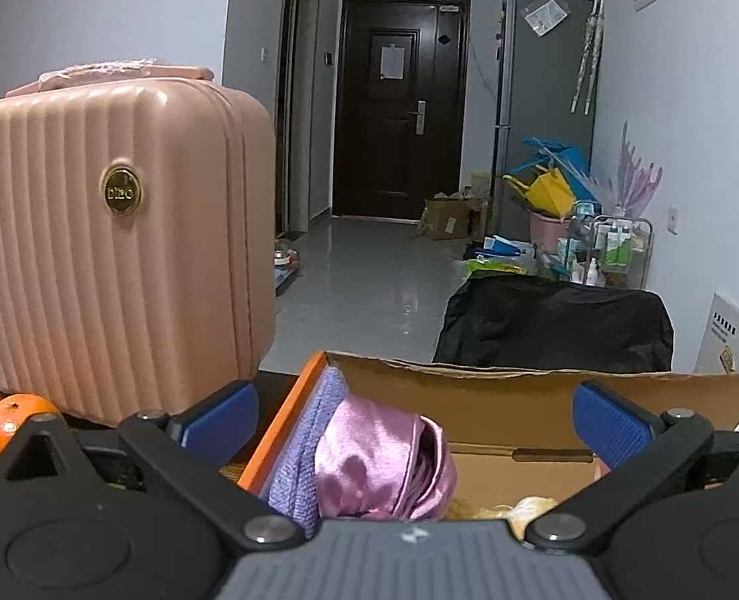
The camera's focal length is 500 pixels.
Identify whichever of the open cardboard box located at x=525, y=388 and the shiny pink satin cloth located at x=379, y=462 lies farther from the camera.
open cardboard box
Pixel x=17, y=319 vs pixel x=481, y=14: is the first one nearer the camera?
yep
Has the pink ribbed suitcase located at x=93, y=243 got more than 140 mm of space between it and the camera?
yep
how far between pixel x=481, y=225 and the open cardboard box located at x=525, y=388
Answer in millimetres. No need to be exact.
3704
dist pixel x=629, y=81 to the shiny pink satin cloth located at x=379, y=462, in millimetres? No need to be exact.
2287
